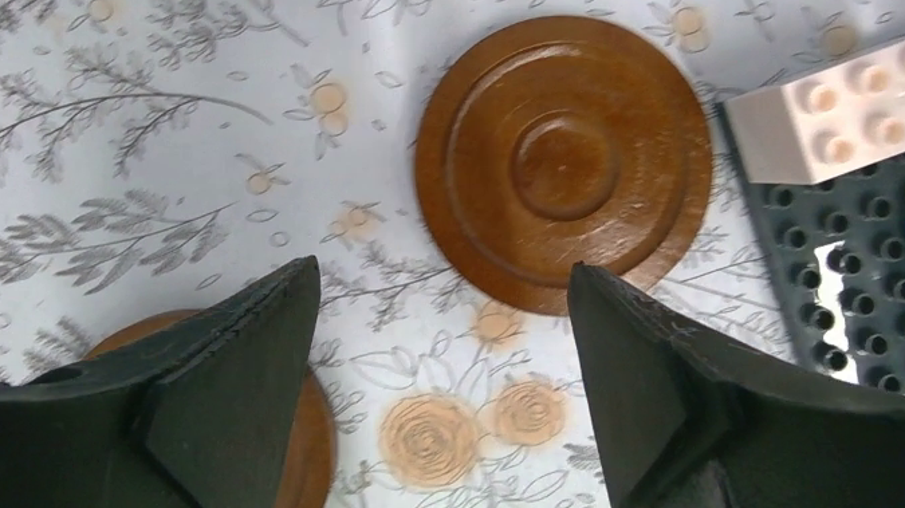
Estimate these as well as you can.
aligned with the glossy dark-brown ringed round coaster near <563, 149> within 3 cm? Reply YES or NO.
NO
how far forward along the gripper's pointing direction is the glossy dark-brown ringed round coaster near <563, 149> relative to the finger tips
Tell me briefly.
Looks like 7.2 cm.
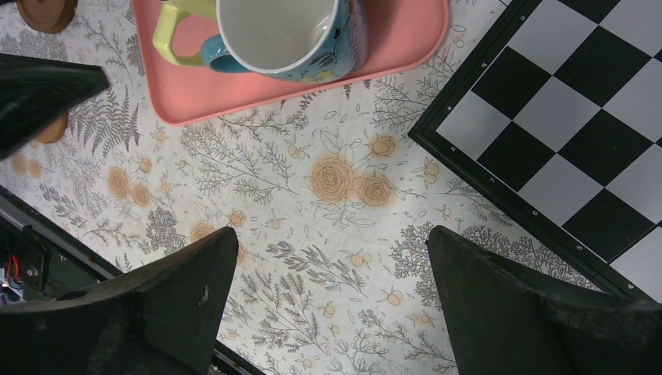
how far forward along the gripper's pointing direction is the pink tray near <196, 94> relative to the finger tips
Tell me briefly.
Looks like 22.1 cm.
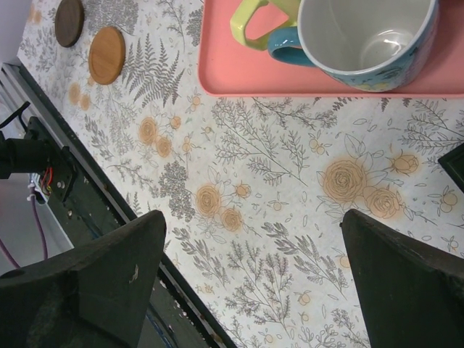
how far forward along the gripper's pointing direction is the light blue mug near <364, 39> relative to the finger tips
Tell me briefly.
Looks like 18.5 cm.
